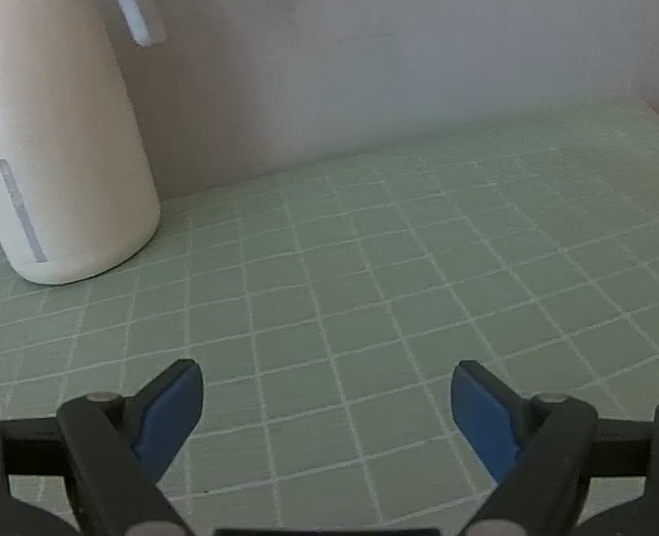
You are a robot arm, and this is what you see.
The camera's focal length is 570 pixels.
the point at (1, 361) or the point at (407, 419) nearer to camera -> the point at (407, 419)
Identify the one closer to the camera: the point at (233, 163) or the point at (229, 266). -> the point at (229, 266)
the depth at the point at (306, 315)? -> 32.2 cm
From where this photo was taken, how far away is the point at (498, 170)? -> 43.7 cm
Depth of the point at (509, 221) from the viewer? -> 36.9 cm
